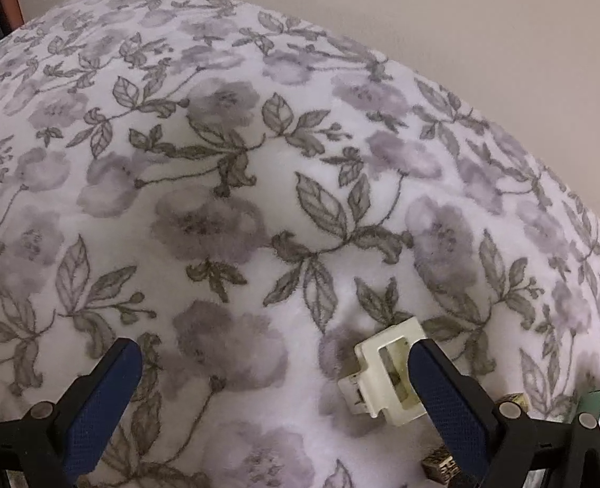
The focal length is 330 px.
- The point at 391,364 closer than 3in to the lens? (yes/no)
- No
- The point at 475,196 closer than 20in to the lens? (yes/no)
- Yes
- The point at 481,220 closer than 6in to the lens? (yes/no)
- No
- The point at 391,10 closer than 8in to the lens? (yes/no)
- No
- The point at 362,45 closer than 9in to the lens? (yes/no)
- No
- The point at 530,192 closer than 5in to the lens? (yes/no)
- No
